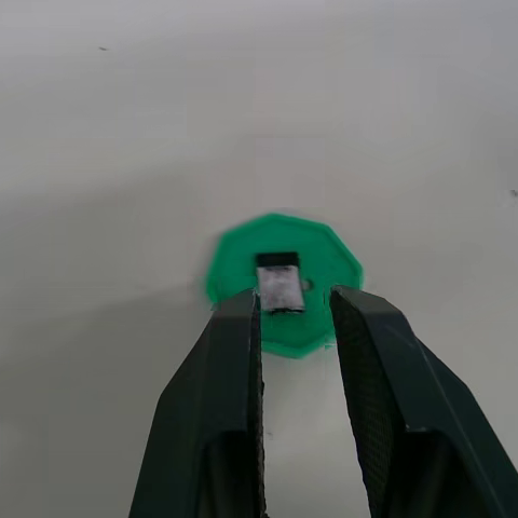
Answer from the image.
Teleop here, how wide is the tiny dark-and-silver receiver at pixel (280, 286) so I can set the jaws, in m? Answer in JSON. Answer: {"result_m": 0.013}
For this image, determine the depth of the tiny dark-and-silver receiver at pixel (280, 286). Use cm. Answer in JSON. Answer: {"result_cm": 12.7}
